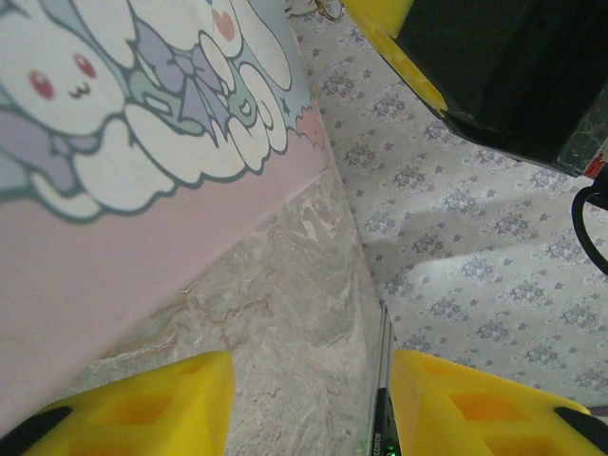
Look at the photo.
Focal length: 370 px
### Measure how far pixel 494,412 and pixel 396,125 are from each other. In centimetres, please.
Around 56.3 cm.

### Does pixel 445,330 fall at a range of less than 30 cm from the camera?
No.

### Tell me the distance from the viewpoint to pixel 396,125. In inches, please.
Around 23.0 in.

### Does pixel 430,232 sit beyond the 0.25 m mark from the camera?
Yes.

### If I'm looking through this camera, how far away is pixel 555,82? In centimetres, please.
Around 10.6 cm.

